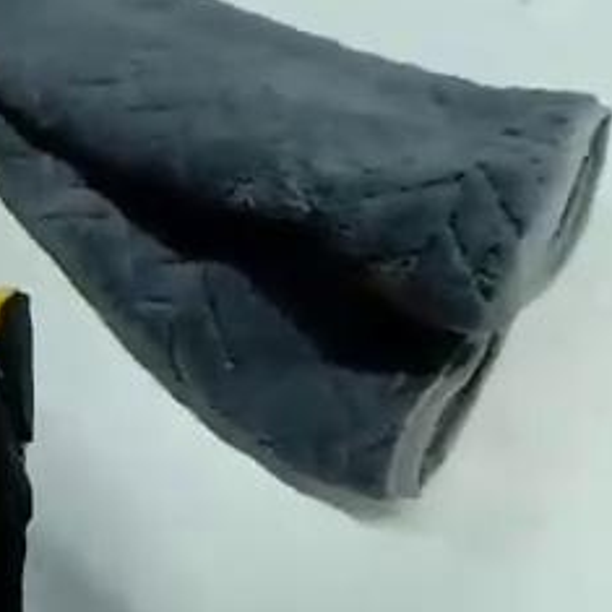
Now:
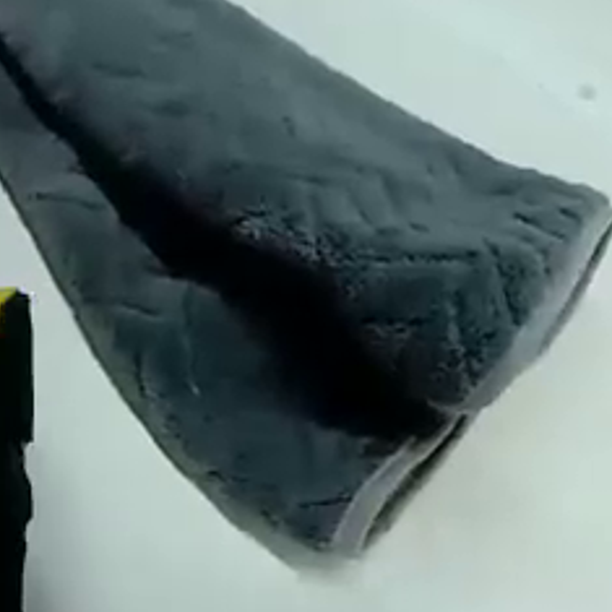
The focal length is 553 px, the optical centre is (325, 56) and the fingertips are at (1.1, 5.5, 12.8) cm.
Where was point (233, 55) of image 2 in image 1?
[205, 42]
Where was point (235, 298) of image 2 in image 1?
[247, 267]
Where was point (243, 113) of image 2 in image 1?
[223, 92]
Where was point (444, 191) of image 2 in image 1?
[432, 125]
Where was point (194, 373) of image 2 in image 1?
[225, 350]
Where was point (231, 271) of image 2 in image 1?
[237, 242]
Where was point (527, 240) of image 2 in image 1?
[517, 152]
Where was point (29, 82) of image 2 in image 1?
[17, 113]
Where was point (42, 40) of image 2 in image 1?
[21, 71]
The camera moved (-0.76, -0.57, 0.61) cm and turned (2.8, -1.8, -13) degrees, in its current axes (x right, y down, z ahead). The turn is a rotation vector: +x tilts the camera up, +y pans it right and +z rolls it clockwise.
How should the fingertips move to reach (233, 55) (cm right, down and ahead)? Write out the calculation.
In image 1: (205, 42)
Lens distortion: too large to triangulate
Estimated depth: about 23.3 cm
Right of the camera = (x - centre x) * depth / focal length = (233 - 325) * 23.3 / 553 = -3.9 cm
Down from the camera = (y - centre y) * depth / focal length = (55 - 56) * 23.3 / 553 = 0.0 cm
Offset = (right, down, depth) - fingertips = (-3.9, 0.0, 23.3) - (1.1, 5.5, 12.8) = (-5.0, -5.5, 10.5) cm
Between the fingers? no
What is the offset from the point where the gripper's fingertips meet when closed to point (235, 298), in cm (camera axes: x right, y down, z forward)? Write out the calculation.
In image 1: (247, 267)
Lens distortion: too large to triangulate
Estimated depth: about 15.2 cm
Right of the camera: about -2.7 cm
Down from the camera: about 7.2 cm
Offset = (right, down, depth) - fingertips = (-2.7, 7.2, 15.2) - (1.1, 5.5, 12.8) = (-3.8, 1.7, 2.4) cm
Between the fingers? no
